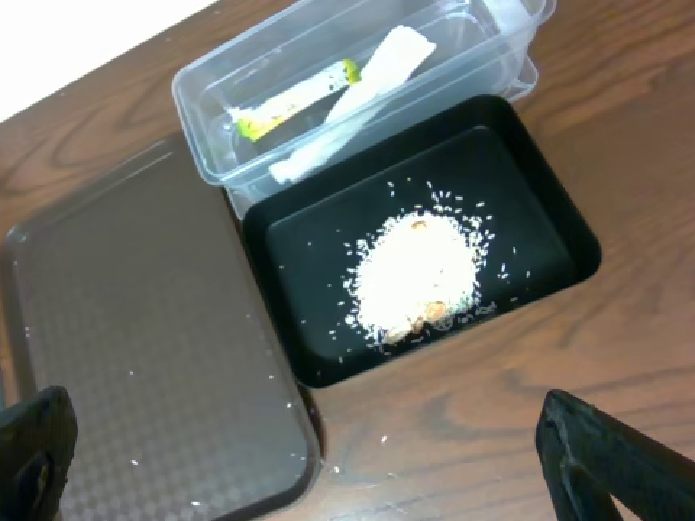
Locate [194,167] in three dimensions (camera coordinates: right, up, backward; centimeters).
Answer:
(-17.4, 10.6, -51.8)

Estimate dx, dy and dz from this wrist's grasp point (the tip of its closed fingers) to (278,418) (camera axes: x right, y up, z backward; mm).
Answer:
(-55, -114, -341)

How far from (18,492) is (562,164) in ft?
1.533

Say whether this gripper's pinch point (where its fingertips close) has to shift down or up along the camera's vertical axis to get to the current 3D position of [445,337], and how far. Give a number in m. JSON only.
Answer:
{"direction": "down", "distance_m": 0.033}

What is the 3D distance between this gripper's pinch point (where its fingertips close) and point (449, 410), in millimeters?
348

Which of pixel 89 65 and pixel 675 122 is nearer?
pixel 675 122

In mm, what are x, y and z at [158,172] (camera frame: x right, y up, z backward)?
(-220, 102, -526)

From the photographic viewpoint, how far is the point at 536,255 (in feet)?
1.414

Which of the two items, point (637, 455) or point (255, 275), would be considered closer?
point (637, 455)

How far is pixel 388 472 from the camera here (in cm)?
41.1

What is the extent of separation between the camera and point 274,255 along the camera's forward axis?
0.476m

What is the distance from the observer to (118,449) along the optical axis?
18.03 inches

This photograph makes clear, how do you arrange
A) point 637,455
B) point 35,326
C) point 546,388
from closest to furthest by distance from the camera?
point 637,455
point 546,388
point 35,326

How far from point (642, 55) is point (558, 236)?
0.627 ft

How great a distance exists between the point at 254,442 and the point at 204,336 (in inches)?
4.53

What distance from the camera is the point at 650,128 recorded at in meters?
0.441

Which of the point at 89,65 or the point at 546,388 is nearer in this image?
the point at 546,388

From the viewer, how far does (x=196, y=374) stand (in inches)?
18.20

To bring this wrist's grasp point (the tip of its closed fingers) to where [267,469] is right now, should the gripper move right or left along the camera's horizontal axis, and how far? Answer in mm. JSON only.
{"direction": "left", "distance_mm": 65}

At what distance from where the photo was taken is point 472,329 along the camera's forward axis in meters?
0.426

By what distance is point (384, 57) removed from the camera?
0.477 m

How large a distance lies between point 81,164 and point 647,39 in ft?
2.039

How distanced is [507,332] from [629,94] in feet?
0.805

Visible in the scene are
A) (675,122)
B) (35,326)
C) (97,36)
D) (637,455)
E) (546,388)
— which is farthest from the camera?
(97,36)

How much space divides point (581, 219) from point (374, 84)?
0.229 metres

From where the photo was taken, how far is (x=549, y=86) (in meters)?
0.468

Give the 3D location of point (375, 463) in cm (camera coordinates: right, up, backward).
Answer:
(2.3, -17.8, -41.5)
